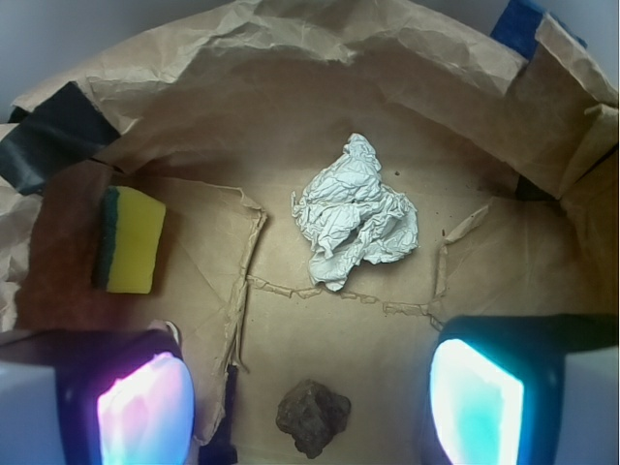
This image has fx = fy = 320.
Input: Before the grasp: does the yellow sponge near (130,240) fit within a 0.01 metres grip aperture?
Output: no
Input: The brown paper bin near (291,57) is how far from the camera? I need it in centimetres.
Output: 11.4 centimetres
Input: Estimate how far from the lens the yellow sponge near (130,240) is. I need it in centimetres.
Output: 16.2 centimetres
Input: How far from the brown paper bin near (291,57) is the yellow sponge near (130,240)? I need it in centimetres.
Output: 11.7 centimetres
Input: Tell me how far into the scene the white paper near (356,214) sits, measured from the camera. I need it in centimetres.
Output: 14.6 centimetres
